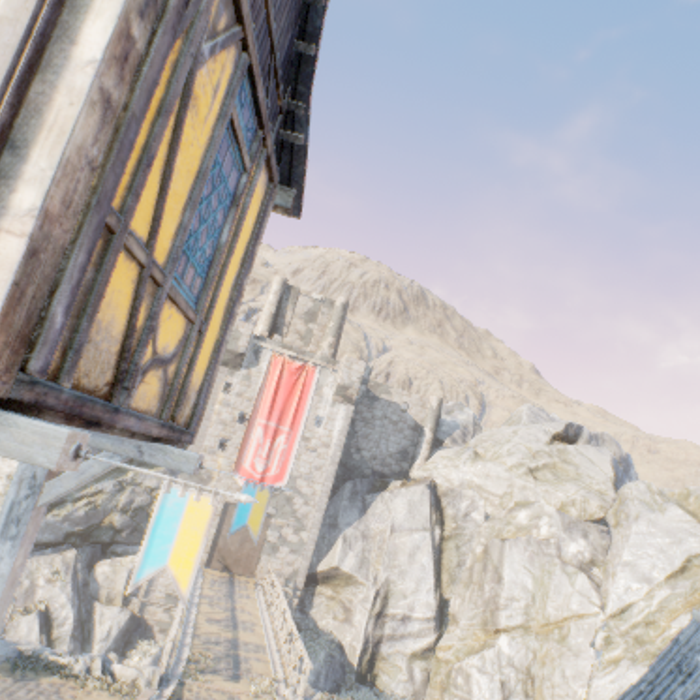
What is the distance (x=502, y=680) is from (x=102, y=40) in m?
32.9

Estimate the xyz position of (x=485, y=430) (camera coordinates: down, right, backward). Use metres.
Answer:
(6.22, 10.32, -44.48)

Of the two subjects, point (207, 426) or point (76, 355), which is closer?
point (76, 355)

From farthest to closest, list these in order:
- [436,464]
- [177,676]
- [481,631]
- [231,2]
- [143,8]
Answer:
[436,464] → [481,631] → [177,676] → [231,2] → [143,8]

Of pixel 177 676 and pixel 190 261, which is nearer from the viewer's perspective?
pixel 190 261

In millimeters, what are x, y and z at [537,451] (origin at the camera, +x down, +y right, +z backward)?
(7116, 13069, -40434)

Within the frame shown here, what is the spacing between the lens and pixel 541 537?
33.9 m

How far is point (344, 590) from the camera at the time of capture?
36.3m

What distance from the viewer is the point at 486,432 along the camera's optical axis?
4394cm

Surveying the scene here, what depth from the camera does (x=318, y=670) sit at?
3264cm

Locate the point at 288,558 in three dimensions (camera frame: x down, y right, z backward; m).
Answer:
(12.86, -3.68, -36.36)

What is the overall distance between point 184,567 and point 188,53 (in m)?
2.82

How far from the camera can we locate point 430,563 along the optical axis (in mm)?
35957

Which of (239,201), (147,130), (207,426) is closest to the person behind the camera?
(147,130)

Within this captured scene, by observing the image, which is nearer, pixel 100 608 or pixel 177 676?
pixel 177 676

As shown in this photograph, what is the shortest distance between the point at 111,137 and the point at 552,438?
43790 mm

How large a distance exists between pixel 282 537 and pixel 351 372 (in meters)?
11.1

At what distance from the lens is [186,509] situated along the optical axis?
2.85 m

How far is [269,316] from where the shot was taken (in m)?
43.4

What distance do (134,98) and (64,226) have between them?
2.50ft

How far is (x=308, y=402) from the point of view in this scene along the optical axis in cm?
3812

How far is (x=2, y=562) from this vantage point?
5.20 metres

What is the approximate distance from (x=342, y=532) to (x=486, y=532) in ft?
30.2
